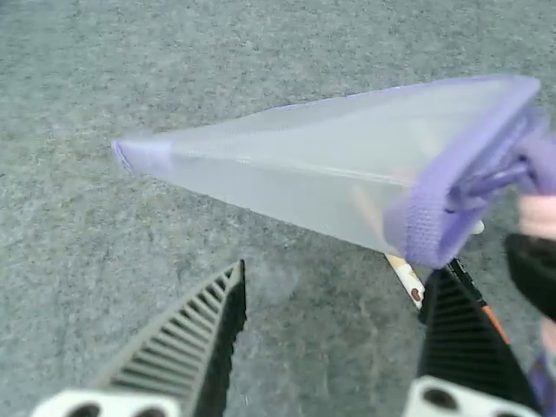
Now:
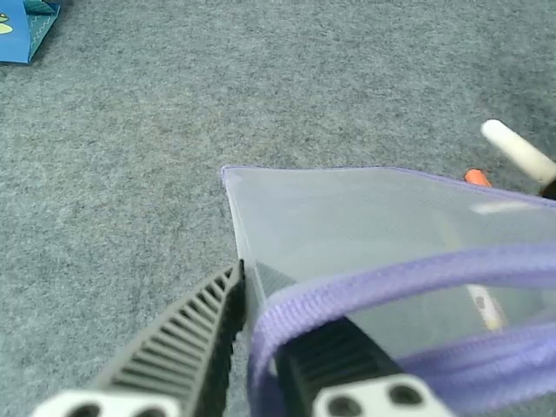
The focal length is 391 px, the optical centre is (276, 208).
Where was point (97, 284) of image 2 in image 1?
[16, 330]
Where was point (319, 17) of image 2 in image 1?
[237, 28]
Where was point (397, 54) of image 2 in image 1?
[316, 59]
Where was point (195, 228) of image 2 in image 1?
[122, 255]
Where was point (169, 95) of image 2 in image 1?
[86, 119]
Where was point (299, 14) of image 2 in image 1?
[217, 26]
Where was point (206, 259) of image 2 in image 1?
[136, 287]
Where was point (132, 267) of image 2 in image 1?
[55, 306]
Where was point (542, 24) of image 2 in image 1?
[450, 21]
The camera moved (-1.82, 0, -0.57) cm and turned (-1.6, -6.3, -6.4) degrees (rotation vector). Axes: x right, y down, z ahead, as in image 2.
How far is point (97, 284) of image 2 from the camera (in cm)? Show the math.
In image 1: (16, 330)
Lens distortion: small
Corrected for the turn = (16, 330) rotated by (1.6, 6.3, 6.4) degrees = (65, 286)
Disparity in x = 65 − 97 = -32 px
Pixels from centre = 65 − 276 = -211 px
Depth = (focal length × move right − pixels from centre × move ahead) / disparity = (391 × (-1.82) − (-211) × (-0.57)) / (-32) = (-711.62 − 120.27) / (-32) = -831.89 / (-32) = 26.0 cm
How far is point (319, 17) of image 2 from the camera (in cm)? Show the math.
In image 1: (237, 28)
Lens distortion: small
Corrected for the turn = (237, 28) rotated by (1.6, 6.3, 6.4) degrees = (301, 14)
Disparity in x = 301 − 319 = -18 px
Pixels from centre = 301 − 276 = 25 px
Depth = (focal length × move right − pixels from centre × move ahead) / disparity = (391 × (-1.82) − 25 × (-0.57)) / (-18) = (-711.62 − (-14.25)) / (-18) = -697.37 / (-18) = 38.7 cm
